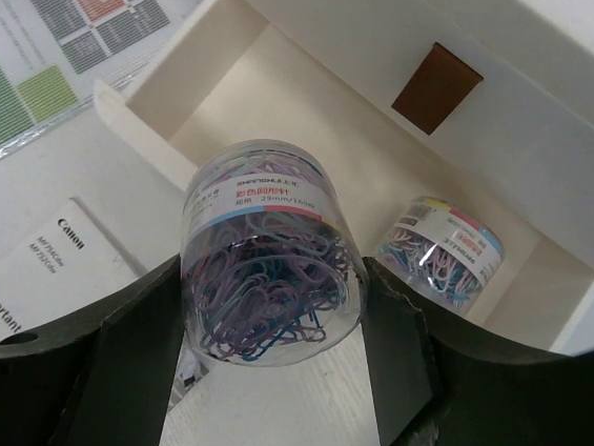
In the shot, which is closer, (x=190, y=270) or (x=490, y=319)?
(x=190, y=270)

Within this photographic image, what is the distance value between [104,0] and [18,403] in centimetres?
39.8

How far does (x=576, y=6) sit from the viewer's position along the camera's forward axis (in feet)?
0.344

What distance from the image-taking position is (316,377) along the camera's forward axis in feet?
1.076

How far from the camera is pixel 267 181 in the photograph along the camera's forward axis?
0.419 ft

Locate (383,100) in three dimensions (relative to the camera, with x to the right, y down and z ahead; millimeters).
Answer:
(38, -54, 182)

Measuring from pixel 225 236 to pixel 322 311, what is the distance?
0.117 ft

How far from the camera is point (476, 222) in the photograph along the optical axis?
0.681ft

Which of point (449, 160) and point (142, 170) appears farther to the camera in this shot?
point (142, 170)

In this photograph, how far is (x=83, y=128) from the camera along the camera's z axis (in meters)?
0.345

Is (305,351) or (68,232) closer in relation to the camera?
(305,351)

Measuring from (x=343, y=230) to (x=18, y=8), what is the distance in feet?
1.282

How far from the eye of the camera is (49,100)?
343mm

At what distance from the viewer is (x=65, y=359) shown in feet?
0.215

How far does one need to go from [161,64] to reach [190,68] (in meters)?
0.028

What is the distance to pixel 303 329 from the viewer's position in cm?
12.1

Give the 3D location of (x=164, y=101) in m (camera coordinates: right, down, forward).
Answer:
(-0.073, -0.067, 0.224)

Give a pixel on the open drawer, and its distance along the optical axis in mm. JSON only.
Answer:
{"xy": [273, 88], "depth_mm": 264}
